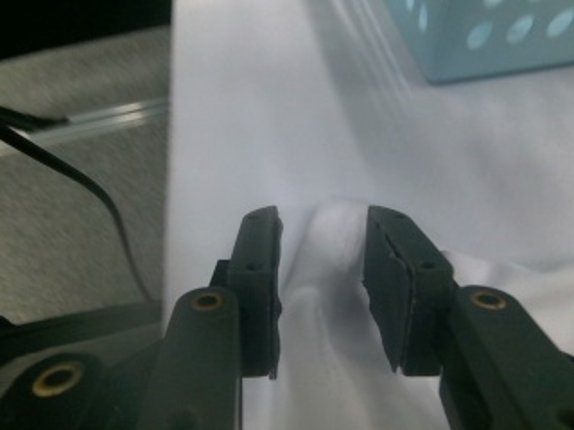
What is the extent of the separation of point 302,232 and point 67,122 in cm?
132.0

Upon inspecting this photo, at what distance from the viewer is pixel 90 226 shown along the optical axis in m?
1.004

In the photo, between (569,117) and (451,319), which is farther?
(569,117)

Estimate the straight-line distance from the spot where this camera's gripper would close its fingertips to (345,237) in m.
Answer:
0.008

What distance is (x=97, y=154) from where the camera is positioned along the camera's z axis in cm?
113.0

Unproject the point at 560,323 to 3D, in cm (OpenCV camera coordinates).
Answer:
(7.7, 3.1, 10.9)

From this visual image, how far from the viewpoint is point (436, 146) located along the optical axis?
5.72 inches

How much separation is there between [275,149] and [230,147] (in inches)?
0.70

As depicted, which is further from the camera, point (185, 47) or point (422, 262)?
point (185, 47)

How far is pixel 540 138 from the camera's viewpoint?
143 mm

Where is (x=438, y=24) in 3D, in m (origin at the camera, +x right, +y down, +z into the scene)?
(0.054, -0.068, 0.137)

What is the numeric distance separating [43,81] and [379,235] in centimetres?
158.4

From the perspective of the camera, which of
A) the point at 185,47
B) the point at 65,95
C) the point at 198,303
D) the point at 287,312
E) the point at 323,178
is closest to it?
the point at 198,303

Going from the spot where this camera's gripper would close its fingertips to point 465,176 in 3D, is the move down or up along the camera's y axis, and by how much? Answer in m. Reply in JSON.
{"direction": "up", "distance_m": 0.020}

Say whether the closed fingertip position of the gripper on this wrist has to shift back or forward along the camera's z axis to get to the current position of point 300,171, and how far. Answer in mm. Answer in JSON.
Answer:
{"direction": "forward", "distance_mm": 32}

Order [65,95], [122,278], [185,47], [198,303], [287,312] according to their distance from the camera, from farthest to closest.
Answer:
[65,95], [122,278], [185,47], [287,312], [198,303]

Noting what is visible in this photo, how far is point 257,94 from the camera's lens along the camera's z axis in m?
0.167

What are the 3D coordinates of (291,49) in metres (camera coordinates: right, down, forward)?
(0.002, -0.078, 0.182)

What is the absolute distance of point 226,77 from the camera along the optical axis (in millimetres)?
174

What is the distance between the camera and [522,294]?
0.114m

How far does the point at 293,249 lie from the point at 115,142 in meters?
1.167

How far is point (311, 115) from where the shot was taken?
15.8cm

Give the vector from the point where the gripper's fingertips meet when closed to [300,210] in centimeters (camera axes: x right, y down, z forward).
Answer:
(-0.5, -0.8, 2.3)

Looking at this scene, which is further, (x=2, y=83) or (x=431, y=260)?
(x=2, y=83)

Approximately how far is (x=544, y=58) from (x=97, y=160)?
1166 mm

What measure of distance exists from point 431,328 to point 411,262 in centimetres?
1.3

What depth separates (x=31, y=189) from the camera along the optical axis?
1.088 metres
